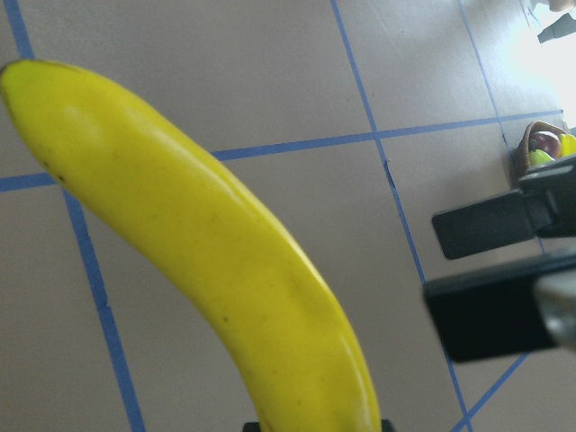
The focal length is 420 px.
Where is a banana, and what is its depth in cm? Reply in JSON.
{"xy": [106, 146], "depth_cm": 11.2}
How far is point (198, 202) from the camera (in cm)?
11.6
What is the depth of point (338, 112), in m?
0.535
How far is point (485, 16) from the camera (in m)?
0.895
